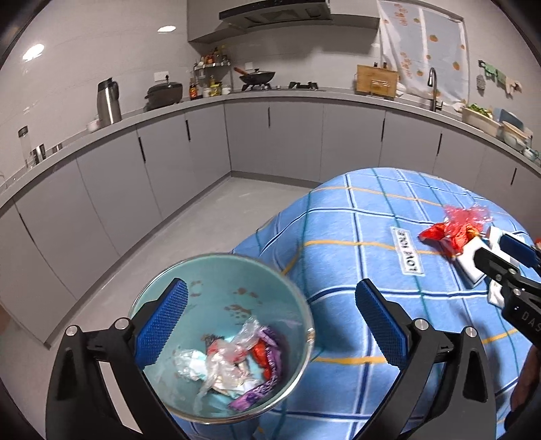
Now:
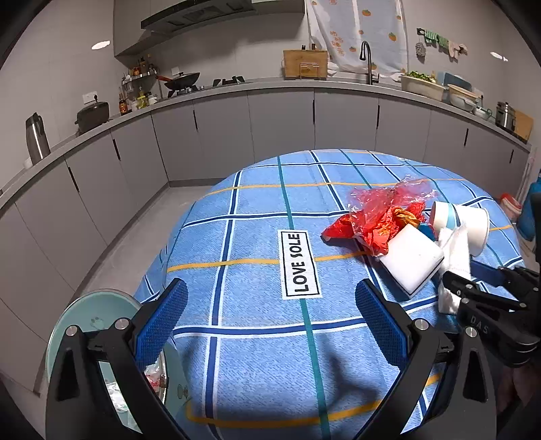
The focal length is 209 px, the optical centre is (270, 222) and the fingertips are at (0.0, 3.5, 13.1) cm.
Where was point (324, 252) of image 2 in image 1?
[421, 247]
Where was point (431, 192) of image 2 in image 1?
[490, 218]
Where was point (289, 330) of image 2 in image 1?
[411, 294]
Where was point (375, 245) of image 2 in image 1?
[456, 246]
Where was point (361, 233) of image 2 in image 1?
[449, 236]
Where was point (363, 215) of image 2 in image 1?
[452, 225]
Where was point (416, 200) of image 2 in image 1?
[480, 221]
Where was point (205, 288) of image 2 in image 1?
[349, 259]
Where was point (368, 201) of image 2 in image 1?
[455, 216]
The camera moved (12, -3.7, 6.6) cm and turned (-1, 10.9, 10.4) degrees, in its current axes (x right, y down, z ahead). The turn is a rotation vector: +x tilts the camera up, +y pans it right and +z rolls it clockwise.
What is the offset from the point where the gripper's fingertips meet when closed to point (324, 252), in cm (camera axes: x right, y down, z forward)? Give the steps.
Same point in image 1: (421, 247)
Lens distortion: too large to triangulate
Depth by eye ≈ 23.0 cm
Right of the camera ≈ 6.1 cm
Down from the camera ≈ 3.4 cm
Offset = (right, down, depth) - fingertips = (6.1, 3.4, 23.0) - (0.0, 3.5, 13.1) = (6.1, -0.1, 9.9) cm
Between the fingers? no
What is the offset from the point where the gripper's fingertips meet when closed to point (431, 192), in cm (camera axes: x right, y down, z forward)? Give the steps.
Same point in image 1: (490, 218)
Lens distortion: too large to triangulate
Depth by eye ≈ 20.5 cm
Right of the camera ≈ 20.4 cm
Down from the camera ≈ -3.8 cm
Offset = (right, down, depth) - fingertips = (20.4, -3.8, 20.5) - (0.0, 3.5, 13.1) = (20.4, -7.3, 7.4) cm
Between the fingers? no
